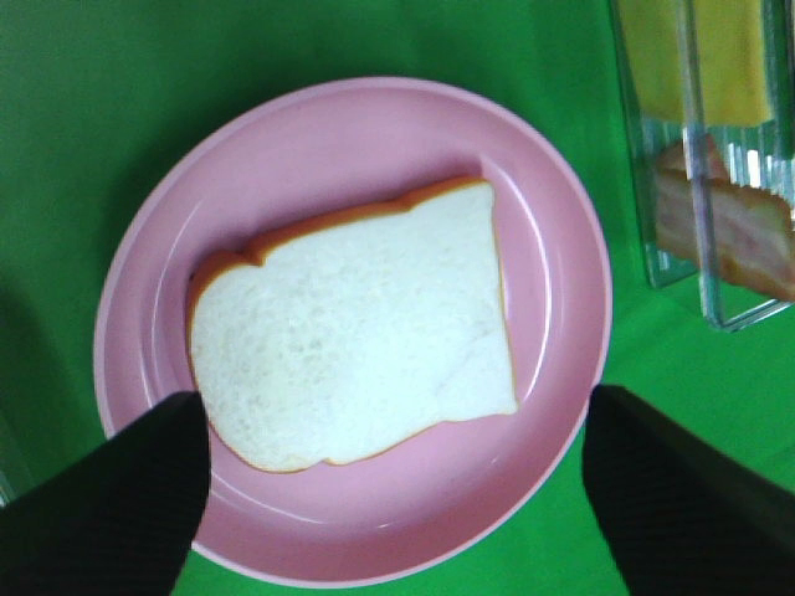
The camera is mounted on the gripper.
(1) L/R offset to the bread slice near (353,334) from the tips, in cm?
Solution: The arm's lateral step to align the jaws with the bread slice near (353,334) is 1.5 centimetres to the left.
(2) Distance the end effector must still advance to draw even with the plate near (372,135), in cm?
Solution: Measured along the approach axis, the fingertips are short of the plate near (372,135) by 14.0 centimetres.
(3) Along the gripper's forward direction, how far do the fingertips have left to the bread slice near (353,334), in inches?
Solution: In the gripper's forward direction, the gap from the tips to the bread slice near (353,334) measures 4.5 inches.
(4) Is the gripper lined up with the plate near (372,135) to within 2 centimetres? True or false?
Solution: False
